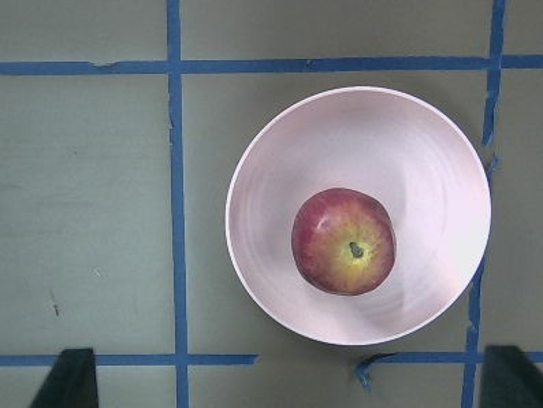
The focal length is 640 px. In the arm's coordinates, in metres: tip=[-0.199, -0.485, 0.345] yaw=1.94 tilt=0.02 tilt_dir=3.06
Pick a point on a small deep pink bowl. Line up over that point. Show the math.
Small deep pink bowl: pixel (374, 141)
Going straight down, the gripper lands at: (262, 178)
Offset right in the image ≈ 0.084 m
Offset up in the image ≈ 0.025 m
Image right, in the arm's axes = (cos(yaw), sin(yaw)) = (cos(1.94), sin(1.94)) = (-0.361, 0.933)
Image up, in the arm's axes = (-sin(yaw), cos(yaw)) = (-0.933, -0.361)
Move = offset right * image right + offset up * image up = 0.084 * (-0.361, 0.933) + 0.025 * (-0.933, -0.361) = (-0.054, 0.069) m
New position = tip + move = (-0.199, -0.485) + (-0.054, 0.069) = (-0.253, -0.416) m
Distance to move = sqrt((-0.054)^2 + 0.069^2) = 0.088 m
Lined up to begin with (within 0.02 m)? 0.088 >= 0.02, so no
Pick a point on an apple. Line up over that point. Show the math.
Apple: pixel (343, 232)
Going straight down, the gripper lands at: (262, 178)
Offset right in the image ≈ 0.053 m
Offset up in the image ≈ -0.029 m
Image right, in the arm's axes = (cos(yaw), sin(yaw)) = (cos(1.94), sin(1.94)) = (-0.361, 0.933)
Image up, in the arm's axes = (-sin(yaw), cos(yaw)) = (-0.933, -0.361)
Move = offset right * image right + offset up * image up = 0.053 * (-0.361, 0.933) + (-0.029) * (-0.933, -0.361) = (0.008, 0.060) m
New position = tip + move = (-0.199, -0.485) + (0.008, 0.060) = (-0.191, -0.425) m
Distance to move = sqrt(0.008^2 + 0.060^2) = 0.061 m
Lined up to begin with (within 0.02 m)? 0.061 >= 0.02, so no
